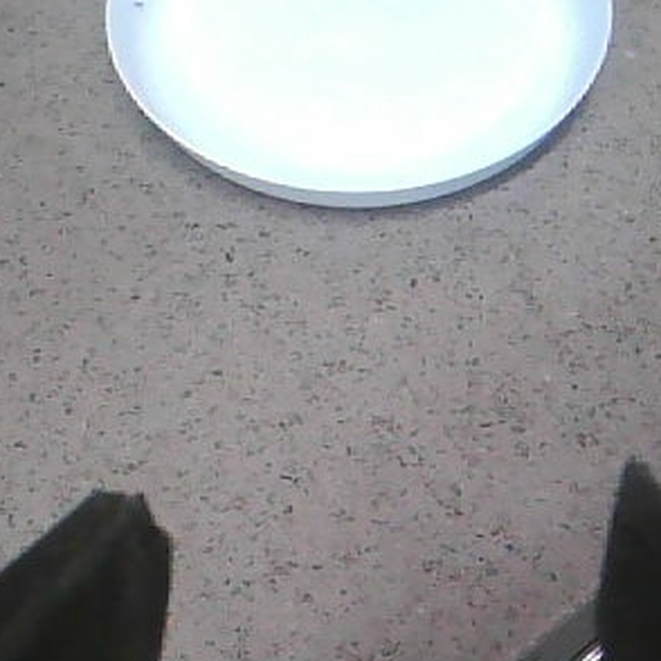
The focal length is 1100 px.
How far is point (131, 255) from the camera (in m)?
0.365
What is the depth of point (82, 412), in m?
0.333
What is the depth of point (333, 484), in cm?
32.0
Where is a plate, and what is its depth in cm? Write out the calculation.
Pixel: (354, 23)
Opposite edges: (106, 23), (610, 23)
Size in the image = 610 - 106 = 504 px
True size ≈ 18.2 cm
Depth = focal length × true size / size in the image = 1100 × 18.2 / 504 = 39.7 cm
